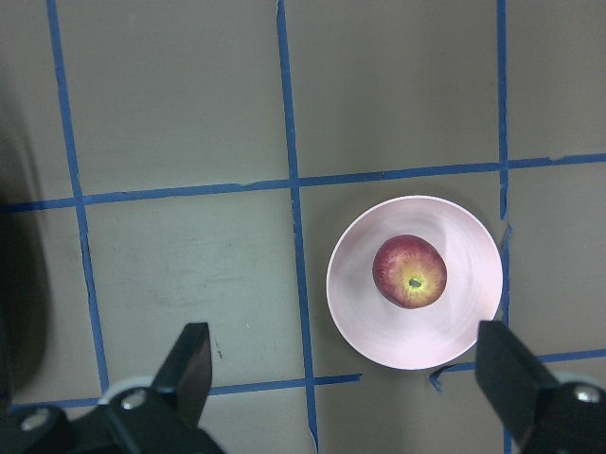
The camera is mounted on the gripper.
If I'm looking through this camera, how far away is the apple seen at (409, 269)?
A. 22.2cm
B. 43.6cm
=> B
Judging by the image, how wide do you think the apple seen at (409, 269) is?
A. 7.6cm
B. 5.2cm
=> A
